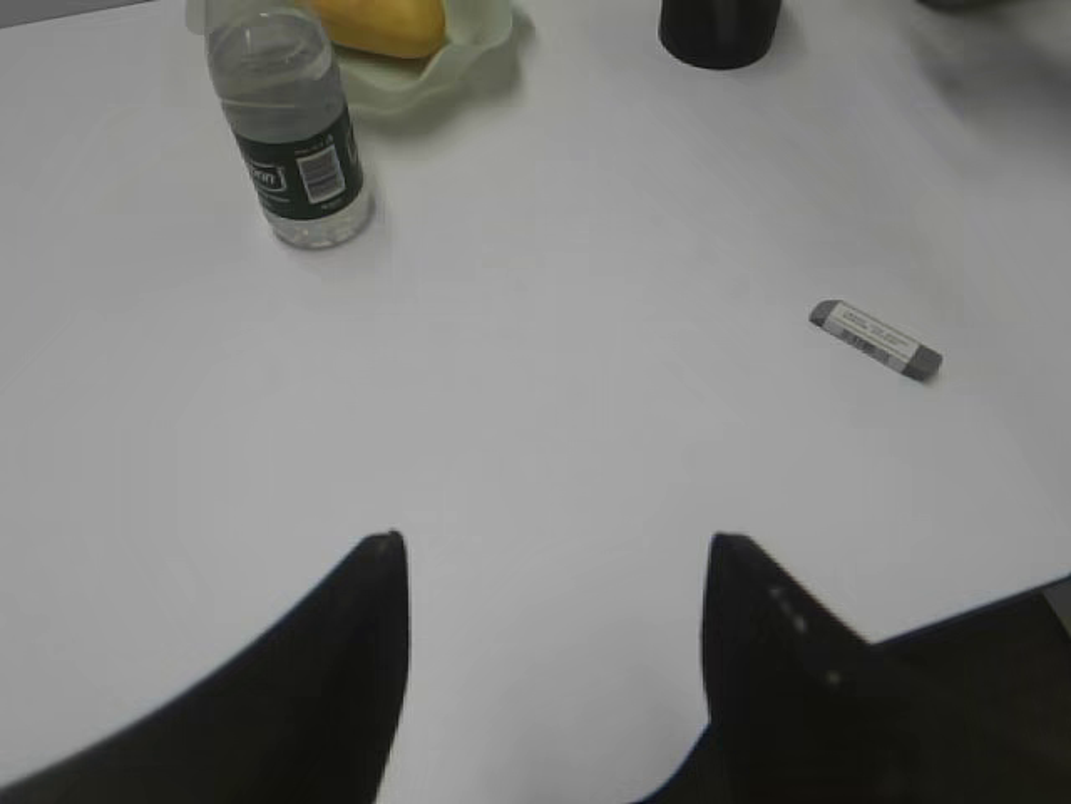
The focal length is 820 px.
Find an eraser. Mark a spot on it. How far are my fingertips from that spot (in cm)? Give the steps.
Where the fingertips would meet: pixel (552, 589), depth ~ 12.0 cm
Eraser: pixel (845, 322), depth ~ 42.2 cm
Ahead = object depth - fingertip depth = 42.2 - 12.0 = 30.2 cm
Right of the fingertips ~ 15.6 cm
Down from the fingertips ~ -5.7 cm
Straight-line distance = sqrt(ahead**2 + right**2 + down**2) = sqrt(30.2**2 + 15.6**2 + (-5.7)**2) = 34.5 cm
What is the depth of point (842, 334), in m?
0.424
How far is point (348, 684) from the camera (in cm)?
9.1
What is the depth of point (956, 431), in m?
0.397
